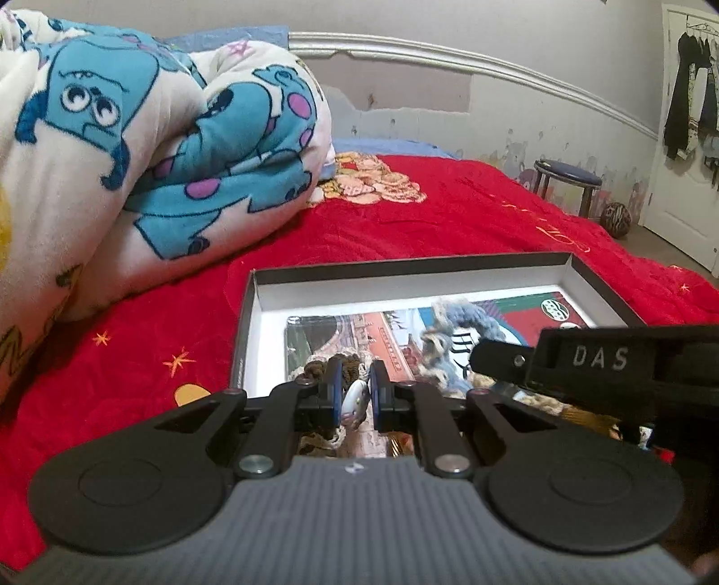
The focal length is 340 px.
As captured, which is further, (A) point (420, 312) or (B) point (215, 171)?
(B) point (215, 171)

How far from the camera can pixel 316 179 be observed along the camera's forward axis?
38.8 cm

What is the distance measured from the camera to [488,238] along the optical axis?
39.9cm

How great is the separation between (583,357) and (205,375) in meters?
0.223

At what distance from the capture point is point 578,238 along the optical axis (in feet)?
1.388

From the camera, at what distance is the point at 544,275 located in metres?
0.303

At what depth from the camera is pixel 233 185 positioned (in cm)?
31.5

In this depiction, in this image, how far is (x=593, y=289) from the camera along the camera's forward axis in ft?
0.890

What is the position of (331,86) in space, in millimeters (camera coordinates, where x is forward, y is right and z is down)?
(992, -80, -676)

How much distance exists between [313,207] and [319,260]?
0.148m

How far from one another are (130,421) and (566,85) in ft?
6.436

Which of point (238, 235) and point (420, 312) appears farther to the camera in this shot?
point (238, 235)

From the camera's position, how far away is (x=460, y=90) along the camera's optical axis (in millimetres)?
1126

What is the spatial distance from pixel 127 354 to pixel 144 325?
38mm

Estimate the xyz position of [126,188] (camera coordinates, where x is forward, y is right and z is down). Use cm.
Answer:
(21.7, -18.6, -7.9)

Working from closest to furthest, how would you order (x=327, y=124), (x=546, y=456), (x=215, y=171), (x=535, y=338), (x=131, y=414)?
(x=546, y=456) → (x=131, y=414) → (x=535, y=338) → (x=215, y=171) → (x=327, y=124)

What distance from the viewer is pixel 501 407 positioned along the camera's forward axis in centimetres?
8.3

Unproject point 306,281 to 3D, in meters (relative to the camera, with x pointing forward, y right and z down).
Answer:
(0.267, -0.039, -0.003)

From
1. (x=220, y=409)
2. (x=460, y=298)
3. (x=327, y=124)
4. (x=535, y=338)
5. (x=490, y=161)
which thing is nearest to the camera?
(x=220, y=409)

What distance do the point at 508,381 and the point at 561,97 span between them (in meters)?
1.795

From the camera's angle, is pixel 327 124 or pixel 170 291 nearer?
pixel 170 291

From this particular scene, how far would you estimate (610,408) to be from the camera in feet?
0.228

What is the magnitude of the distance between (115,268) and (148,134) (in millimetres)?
124
